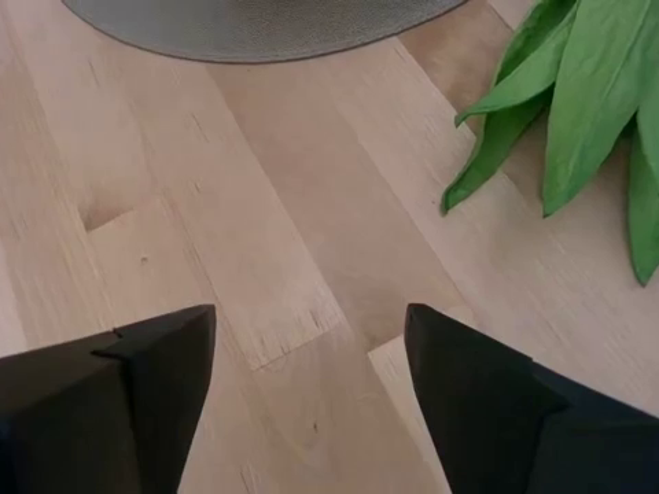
[request] I need to center on the green leaf at pixel x=623, y=29. Shift left or right? Use a full sentence.
[reply] The green leaf at pixel x=623, y=29 lies to the gripper's right.
[request] The green leaf at pixel x=623, y=29 — how far ahead of the fingertips along the approach axis? In centimetres, please. Roughly is fine. Use a full sentence.
[reply] The green leaf at pixel x=623, y=29 lies ahead of the gripper tips, along the gripper axis, by 9 centimetres.
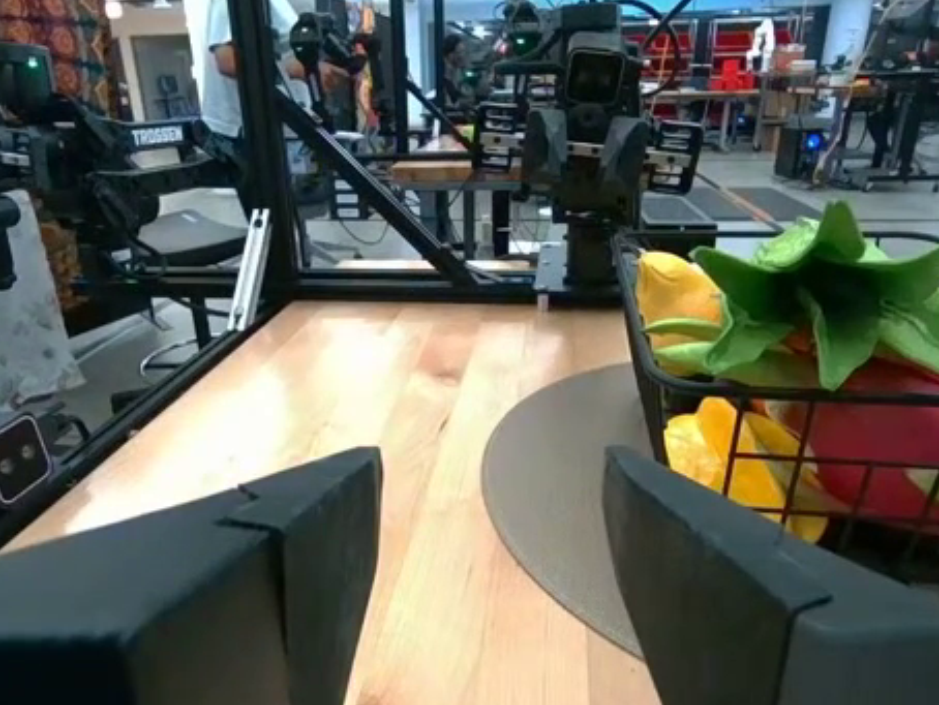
[request] I need to center on the green leaf at pixel x=844, y=315. Shift left or right? Use a full sentence.
[reply] The green leaf at pixel x=844, y=315 lies to the gripper's right.
[request] The green leaf at pixel x=844, y=315 — how far ahead of the fingertips along the approach axis? In centimetres, please. Roughly is fine. Use a full sentence.
[reply] The green leaf at pixel x=844, y=315 lies ahead of the gripper tips, along the gripper axis, by 15 centimetres.
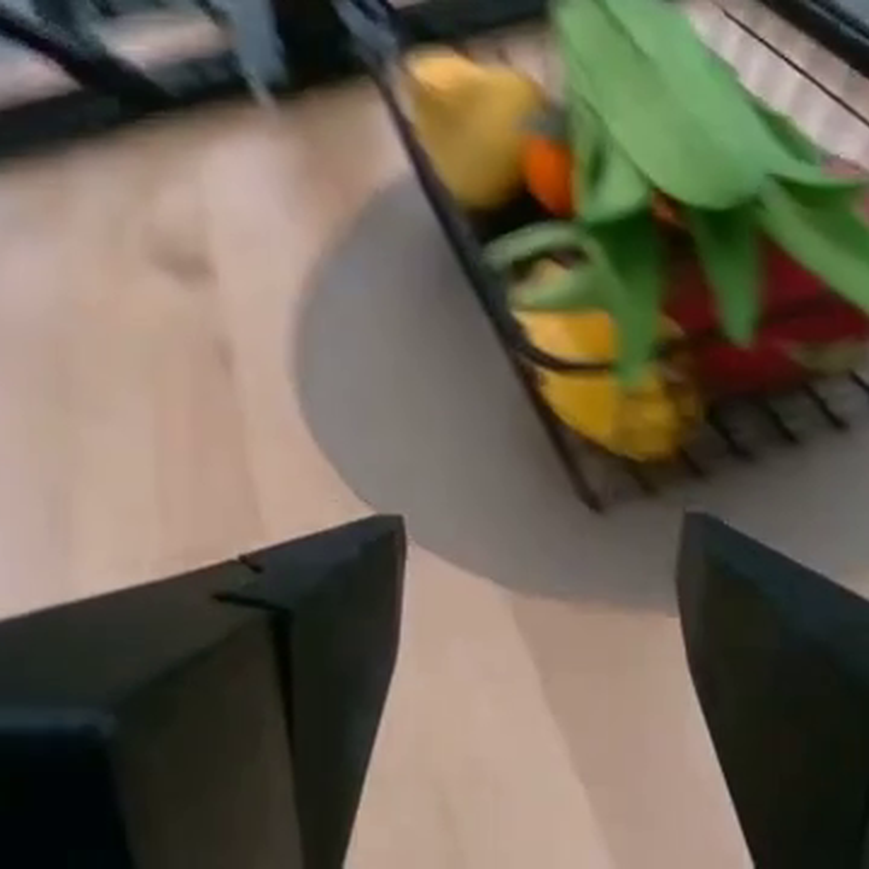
[request] I need to center on the green leaf at pixel x=821, y=232. Shift left or right? Use a full sentence.
[reply] The green leaf at pixel x=821, y=232 lies to the gripper's right.
[request] The yellow fruit at pixel x=479, y=100 — how far ahead of the fingertips along the approach axis? In centimetres, please. Roughly is fine. Use a full sentence.
[reply] The yellow fruit at pixel x=479, y=100 lies ahead of the gripper tips, along the gripper axis, by 33 centimetres.
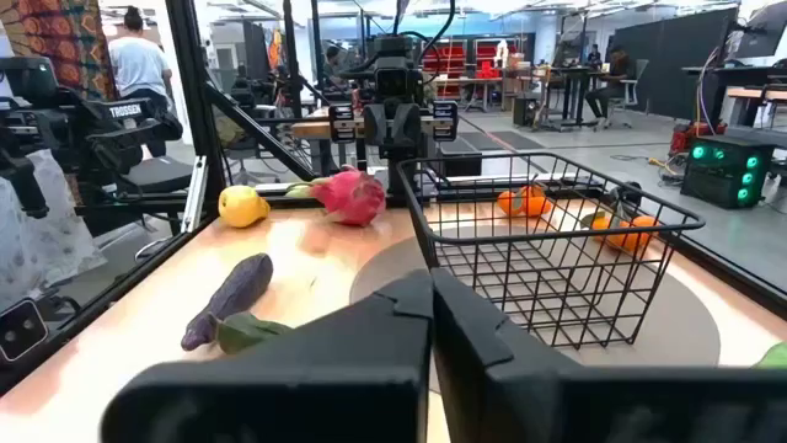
[request] I need to center on the green leaf at pixel x=241, y=330. Shift left or right? Use a full sentence.
[reply] The green leaf at pixel x=241, y=330 lies to the gripper's left.
[request] The green leaf at pixel x=241, y=330 — how far ahead of the fingertips along the approach axis? In centimetres, please. Roughly is fine. Use a full sentence.
[reply] The green leaf at pixel x=241, y=330 lies ahead of the gripper tips, along the gripper axis, by 20 centimetres.
